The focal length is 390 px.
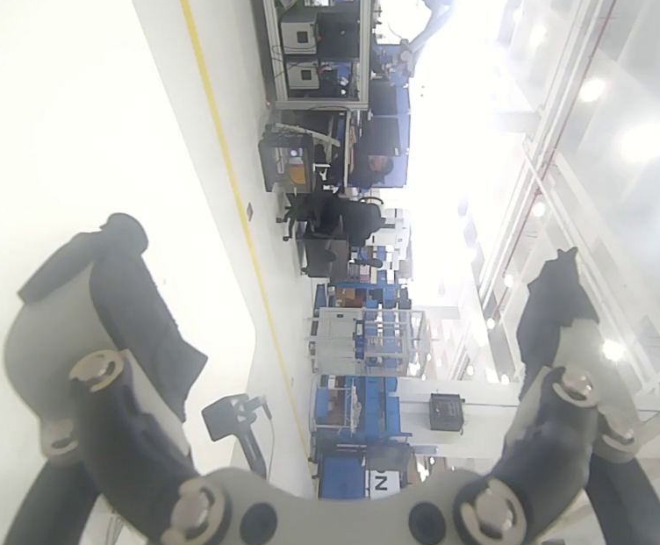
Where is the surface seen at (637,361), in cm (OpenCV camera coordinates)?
(439.4, 123.6, 540.8)

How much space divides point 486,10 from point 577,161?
299.5 cm

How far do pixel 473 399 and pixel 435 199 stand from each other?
357.2 centimetres

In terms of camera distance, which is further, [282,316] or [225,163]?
[282,316]

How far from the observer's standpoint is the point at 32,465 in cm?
35.0

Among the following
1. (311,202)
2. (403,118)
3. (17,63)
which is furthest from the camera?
(311,202)

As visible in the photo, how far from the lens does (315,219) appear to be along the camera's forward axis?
438.6 centimetres

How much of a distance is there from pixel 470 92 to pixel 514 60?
3.354ft

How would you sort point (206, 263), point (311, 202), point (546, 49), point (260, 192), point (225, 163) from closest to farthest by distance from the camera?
1. point (206, 263)
2. point (225, 163)
3. point (260, 192)
4. point (311, 202)
5. point (546, 49)

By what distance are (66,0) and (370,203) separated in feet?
13.703

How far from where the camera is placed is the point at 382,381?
674.7cm

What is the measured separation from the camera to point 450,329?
7.789 m

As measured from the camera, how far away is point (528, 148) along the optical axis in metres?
6.683

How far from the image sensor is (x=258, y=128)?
3198 mm

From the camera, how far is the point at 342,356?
6.555 meters

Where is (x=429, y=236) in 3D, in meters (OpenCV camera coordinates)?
(1.957, -0.728, 7.396)

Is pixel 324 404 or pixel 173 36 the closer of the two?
pixel 173 36

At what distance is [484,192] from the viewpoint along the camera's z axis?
736.1cm

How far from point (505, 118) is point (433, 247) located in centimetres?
264.6

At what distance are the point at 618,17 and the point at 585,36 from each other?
1.375 ft

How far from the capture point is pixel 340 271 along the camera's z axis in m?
5.027

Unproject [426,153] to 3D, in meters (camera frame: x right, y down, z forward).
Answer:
(1.761, -2.181, 6.805)

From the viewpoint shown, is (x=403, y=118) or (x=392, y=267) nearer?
(x=403, y=118)
